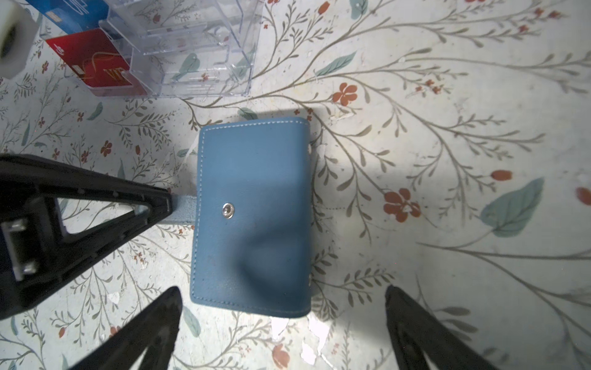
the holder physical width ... 2.8 inches
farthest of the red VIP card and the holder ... the red VIP card
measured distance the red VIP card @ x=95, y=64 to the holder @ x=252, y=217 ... 8.5 inches
